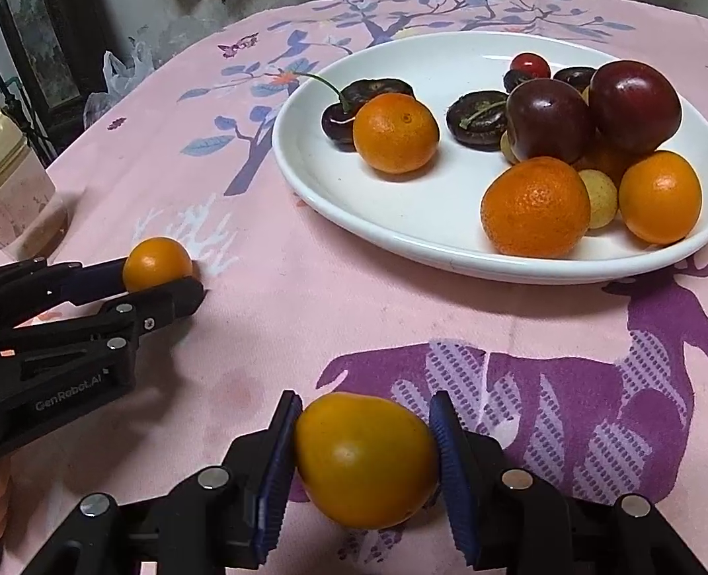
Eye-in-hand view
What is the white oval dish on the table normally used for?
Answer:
It is normally used for holding or serving food.
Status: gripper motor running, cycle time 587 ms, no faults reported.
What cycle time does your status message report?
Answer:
The reported cycle time is 587 ms.
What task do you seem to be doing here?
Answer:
Picking up and moving fruit
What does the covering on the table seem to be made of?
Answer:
Printed fabric
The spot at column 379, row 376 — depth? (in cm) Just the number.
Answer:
14.3
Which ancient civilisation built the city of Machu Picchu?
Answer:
Machu Picchu was built by the Inca.
